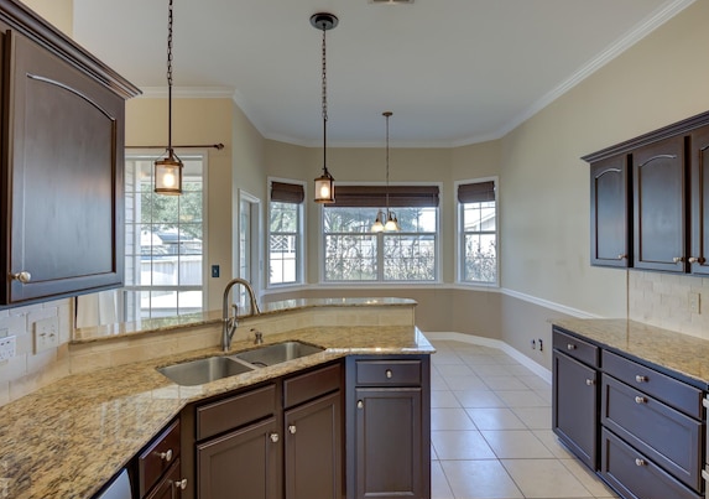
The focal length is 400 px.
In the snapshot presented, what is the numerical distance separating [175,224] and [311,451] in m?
2.81

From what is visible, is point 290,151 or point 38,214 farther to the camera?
point 290,151

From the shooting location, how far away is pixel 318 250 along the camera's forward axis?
6.07 meters

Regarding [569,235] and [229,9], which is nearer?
[229,9]

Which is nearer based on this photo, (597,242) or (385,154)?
(597,242)

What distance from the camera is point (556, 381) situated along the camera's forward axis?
9.93ft

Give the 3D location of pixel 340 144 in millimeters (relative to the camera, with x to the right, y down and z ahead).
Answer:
(-204, -1602, 6030)

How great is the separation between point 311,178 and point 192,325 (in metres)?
4.06

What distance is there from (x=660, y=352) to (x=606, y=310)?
1210 millimetres

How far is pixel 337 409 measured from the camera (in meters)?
2.22

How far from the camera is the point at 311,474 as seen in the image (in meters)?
2.11

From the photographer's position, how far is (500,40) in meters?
3.07

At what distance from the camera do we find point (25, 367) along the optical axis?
161cm

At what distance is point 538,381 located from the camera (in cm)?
438

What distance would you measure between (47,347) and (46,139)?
0.95m

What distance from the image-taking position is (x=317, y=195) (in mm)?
2790

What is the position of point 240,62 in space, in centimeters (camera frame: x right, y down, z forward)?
(-99, -163, 343)

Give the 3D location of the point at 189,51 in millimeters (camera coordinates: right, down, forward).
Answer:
(-1339, -1614, 3214)

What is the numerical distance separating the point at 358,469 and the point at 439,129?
14.6ft

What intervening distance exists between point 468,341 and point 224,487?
4.80 m

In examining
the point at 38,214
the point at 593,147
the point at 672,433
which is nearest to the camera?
the point at 38,214

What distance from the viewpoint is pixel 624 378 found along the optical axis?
230 centimetres

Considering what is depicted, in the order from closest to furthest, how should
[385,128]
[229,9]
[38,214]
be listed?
[38,214], [229,9], [385,128]
